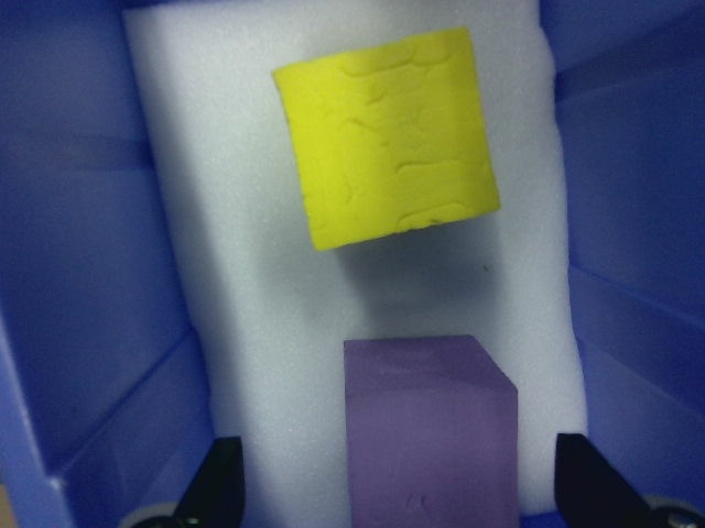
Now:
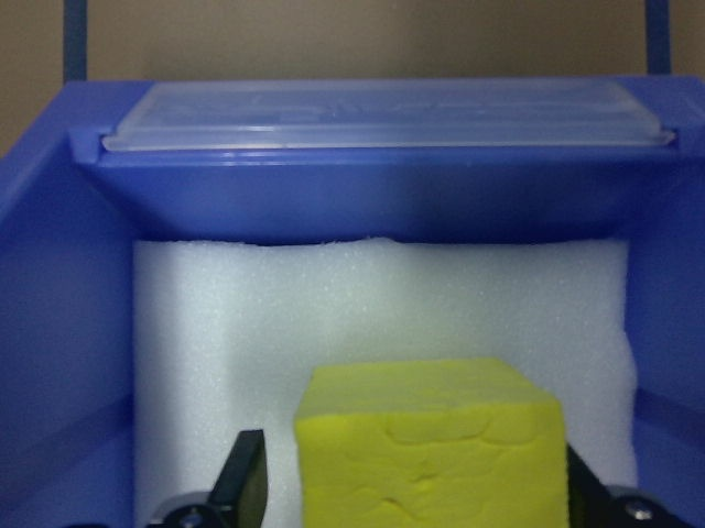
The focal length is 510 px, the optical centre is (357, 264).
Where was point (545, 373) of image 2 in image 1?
[480, 72]
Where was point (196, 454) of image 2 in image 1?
[211, 183]
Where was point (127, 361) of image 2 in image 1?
[139, 111]
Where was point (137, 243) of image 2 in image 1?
[124, 12]
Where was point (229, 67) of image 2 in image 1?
out of view
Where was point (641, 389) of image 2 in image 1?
[558, 74]
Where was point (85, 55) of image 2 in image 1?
out of view
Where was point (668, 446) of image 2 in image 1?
[576, 102]
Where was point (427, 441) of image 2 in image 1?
[373, 71]
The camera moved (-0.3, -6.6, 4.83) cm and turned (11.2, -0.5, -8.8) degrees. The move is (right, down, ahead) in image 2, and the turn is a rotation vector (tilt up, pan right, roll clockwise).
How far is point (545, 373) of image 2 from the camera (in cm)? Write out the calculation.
Match in image 1: (480, 72)
Lens distortion: small
Without the rotation = (480, 72) rotated by (-11.2, 0.5, 8.8) degrees = (498, 199)
Shift in y = 199 - 373 = -174 px
Pixels from centre = 199 - 264 = -65 px
Depth = (focal length · move down - pixels from centre · move ahead) / shift = (510 · (-6.6) - (-65) · 4.83) / (-174) = (-3366 - (-313.95)) / (-174) = -3052.05 / (-174) = 17.5 cm
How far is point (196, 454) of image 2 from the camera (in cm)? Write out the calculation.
Match in image 1: (211, 183)
Lens distortion: small
Without the rotation = (211, 183) rotated by (-11.2, 0.5, 8.8) degrees = (224, 262)
Shift in y = 262 - 454 = -192 px
Pixels from centre = 262 - 264 = -2 px
Depth = (focal length · move down - pixels from centre · move ahead) / shift = (510 · (-6.6) - (-2) · 4.83) / (-192) = (-3366 - (-9.66)) / (-192) = -3356.34 / (-192) = 17.5 cm
